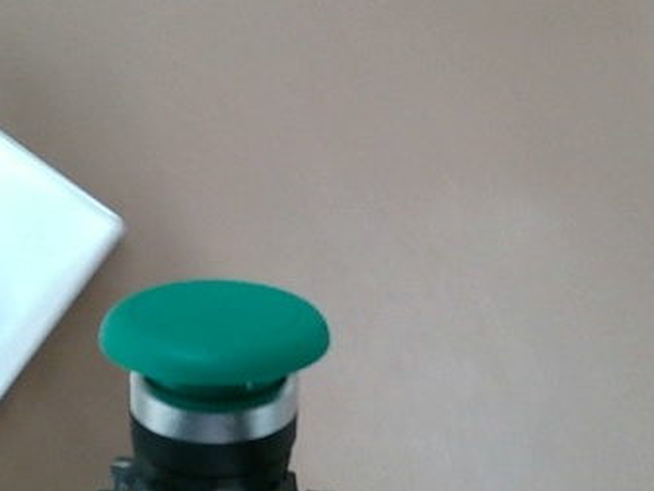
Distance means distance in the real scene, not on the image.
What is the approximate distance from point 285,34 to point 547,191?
0.181 m

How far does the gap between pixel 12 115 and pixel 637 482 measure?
0.422 meters

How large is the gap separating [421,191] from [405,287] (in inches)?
2.23

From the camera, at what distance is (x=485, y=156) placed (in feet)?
1.479

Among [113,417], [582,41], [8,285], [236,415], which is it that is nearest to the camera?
[236,415]

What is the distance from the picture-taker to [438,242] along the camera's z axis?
0.445 meters

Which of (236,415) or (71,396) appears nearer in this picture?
(236,415)

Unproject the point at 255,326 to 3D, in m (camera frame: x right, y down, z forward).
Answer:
(-0.012, 0.014, 0.129)

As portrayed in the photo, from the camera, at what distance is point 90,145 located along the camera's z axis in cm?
44.3

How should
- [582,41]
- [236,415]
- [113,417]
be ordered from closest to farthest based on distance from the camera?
[236,415] → [113,417] → [582,41]

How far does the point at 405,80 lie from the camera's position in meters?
0.454

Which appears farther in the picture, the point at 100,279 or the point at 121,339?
the point at 100,279

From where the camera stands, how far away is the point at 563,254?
17.57 inches

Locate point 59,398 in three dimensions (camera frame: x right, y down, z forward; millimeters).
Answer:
(-157, 90, 428)

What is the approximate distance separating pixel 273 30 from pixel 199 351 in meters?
0.364

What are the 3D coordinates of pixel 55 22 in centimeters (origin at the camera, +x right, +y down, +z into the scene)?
(-16.6, -13.6, 45.0)

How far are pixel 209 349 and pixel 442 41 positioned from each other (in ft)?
1.224

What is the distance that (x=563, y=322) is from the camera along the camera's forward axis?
0.442 m

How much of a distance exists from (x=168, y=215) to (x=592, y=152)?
25.1 centimetres

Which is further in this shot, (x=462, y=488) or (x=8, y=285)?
(x=462, y=488)

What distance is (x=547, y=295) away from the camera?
444mm

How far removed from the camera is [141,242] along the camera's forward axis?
0.439 m

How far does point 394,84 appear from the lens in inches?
17.84
